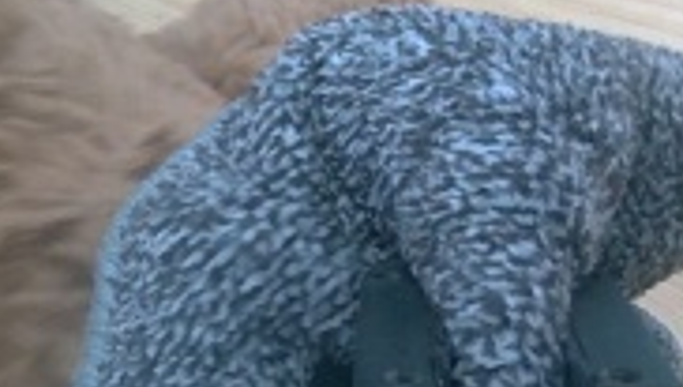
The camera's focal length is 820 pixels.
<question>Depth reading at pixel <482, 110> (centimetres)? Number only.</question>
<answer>9.5</answer>
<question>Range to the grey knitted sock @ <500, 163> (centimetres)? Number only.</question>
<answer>9.1</answer>
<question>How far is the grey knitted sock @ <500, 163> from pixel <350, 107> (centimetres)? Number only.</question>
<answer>2.0</answer>
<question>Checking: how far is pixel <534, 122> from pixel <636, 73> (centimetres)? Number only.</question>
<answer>2.0</answer>
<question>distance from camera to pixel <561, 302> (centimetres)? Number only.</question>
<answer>8.6</answer>
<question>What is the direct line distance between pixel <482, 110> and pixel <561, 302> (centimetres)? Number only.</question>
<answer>2.4</answer>
